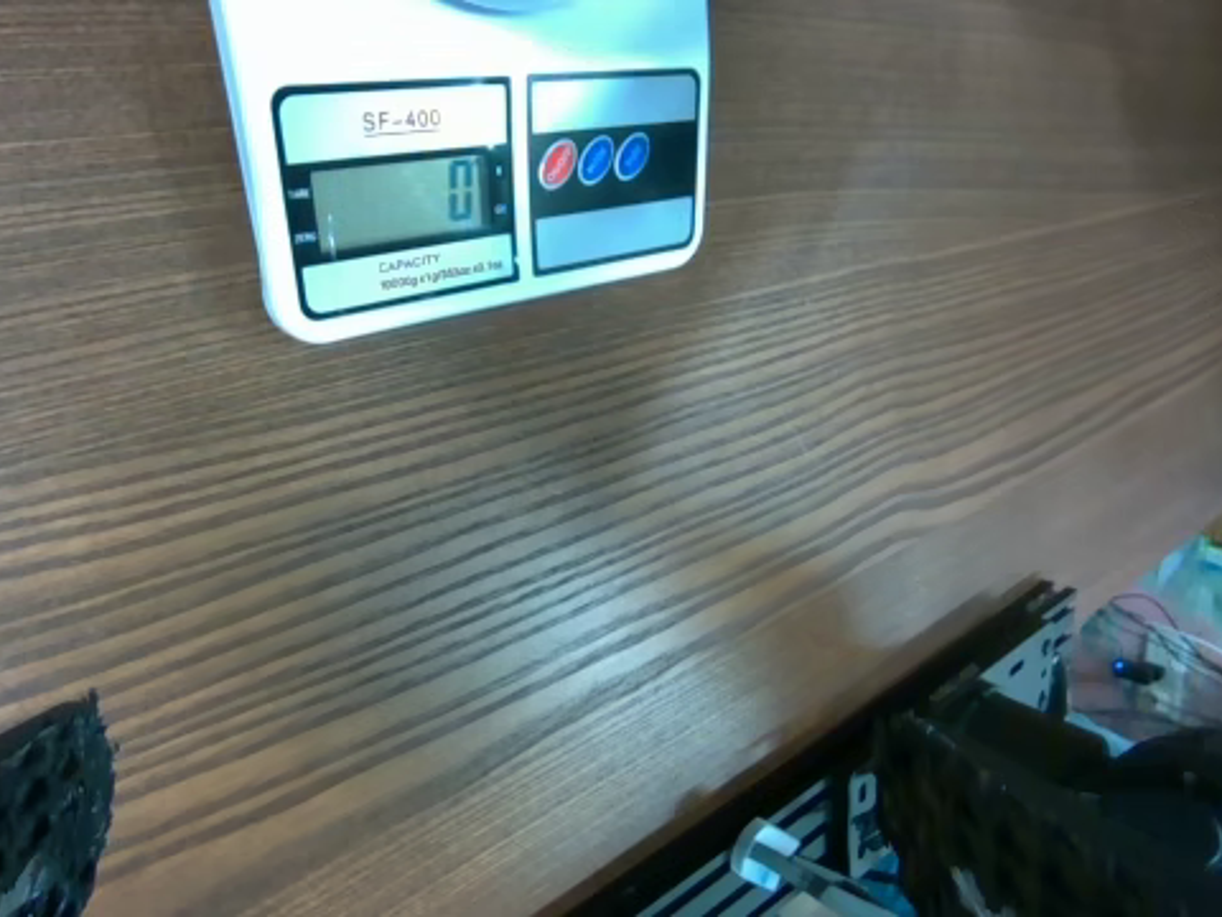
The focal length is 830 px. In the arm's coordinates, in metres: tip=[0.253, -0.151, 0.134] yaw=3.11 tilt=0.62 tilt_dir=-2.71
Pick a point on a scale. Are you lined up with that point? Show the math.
Scale: pixel (474, 136)
Spot straight below the gripper: (208, 493)
Error right in the picture ≈ 0.069 m
Error up in the picture ≈ 0.094 m
Picture right, in the arm's axes = (cos(yaw), sin(yaw)) = (cos(3.11), sin(3.11)) = (-1.000, 0.032)
Picture up, in the arm's axes = (-sin(yaw), cos(yaw)) = (-0.032, -1.000)
Move = error right × picture right + error up × picture up = 0.069 × (-1.000, 0.032) + 0.094 × (-0.032, -1.000) = (-0.072, -0.092) m
Target = tip + move = (0.253, -0.151) + (-0.072, -0.092) = (0.181, -0.243) m
Distance to move = √((-0.072)² + (-0.092)²) = 0.117 m
Lined up (within 0.02 m)? 0.117 ≥ 0.02, so no
